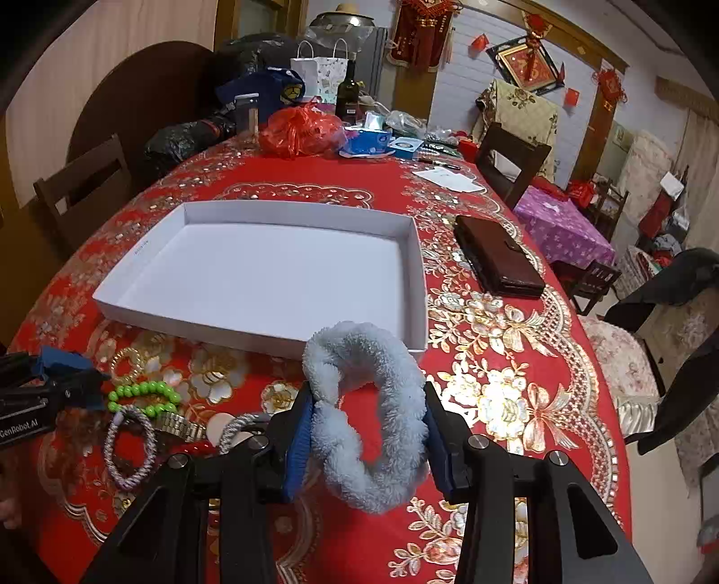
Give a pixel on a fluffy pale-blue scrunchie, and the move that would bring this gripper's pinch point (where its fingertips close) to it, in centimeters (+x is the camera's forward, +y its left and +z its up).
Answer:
[366, 418], offset (5.9, -0.3, -3.4)

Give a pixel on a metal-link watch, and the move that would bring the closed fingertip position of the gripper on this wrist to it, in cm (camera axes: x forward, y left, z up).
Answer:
[184,425], offset (2.2, 12.2, -3.6)

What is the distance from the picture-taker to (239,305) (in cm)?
24.3

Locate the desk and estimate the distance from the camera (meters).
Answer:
[494, 360], 0.233 meters

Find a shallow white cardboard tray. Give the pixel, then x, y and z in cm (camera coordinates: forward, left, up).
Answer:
(418, 279), at (25.7, -5.4, 3.8)

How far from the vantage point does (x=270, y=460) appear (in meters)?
0.071

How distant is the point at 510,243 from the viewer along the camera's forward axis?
1.146 ft

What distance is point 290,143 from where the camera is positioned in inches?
22.12

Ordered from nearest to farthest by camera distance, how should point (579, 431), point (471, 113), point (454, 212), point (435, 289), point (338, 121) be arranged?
point (579, 431), point (435, 289), point (454, 212), point (338, 121), point (471, 113)

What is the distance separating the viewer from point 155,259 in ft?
0.925

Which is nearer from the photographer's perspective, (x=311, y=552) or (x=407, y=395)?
(x=407, y=395)

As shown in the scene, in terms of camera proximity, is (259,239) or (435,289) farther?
(259,239)

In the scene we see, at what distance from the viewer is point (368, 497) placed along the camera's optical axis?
8.0 centimetres

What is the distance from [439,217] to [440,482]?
41.8 centimetres

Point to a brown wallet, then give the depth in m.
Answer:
(499,256), 0.322 m

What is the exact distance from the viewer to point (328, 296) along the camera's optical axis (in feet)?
0.863

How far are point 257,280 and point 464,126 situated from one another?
285.1 cm

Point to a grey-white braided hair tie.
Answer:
(130,445)

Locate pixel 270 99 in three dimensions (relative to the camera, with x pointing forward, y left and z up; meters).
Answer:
(0.641, 0.290, 0.697)

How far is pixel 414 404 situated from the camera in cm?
9.6

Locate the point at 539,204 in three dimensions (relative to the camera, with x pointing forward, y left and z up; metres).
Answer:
(1.622, -1.319, 0.854)

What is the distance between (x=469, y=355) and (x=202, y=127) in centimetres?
114.5

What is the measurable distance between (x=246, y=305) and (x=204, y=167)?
0.561 m
